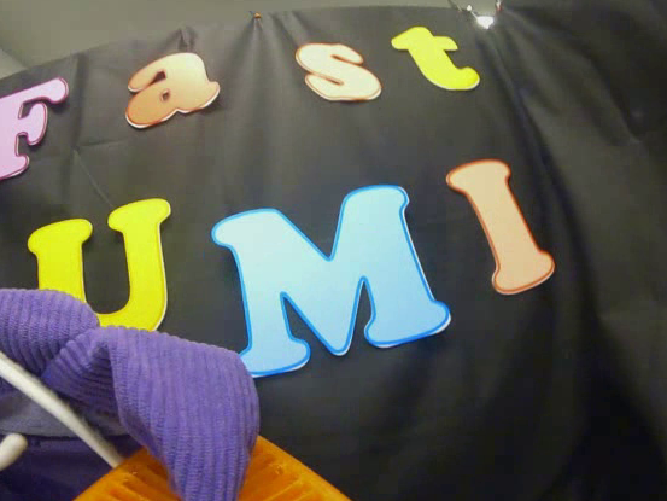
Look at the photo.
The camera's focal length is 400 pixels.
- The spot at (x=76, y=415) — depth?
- 9.5 centimeters
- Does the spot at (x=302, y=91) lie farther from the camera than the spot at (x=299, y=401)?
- yes
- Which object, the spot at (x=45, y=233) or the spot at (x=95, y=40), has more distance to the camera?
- the spot at (x=95, y=40)
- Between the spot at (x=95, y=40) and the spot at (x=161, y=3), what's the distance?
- 56.7 centimeters
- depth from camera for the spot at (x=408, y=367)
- 62.8 centimeters
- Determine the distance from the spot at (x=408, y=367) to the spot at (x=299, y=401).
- 19.2 centimeters
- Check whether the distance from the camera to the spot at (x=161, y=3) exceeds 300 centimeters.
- no
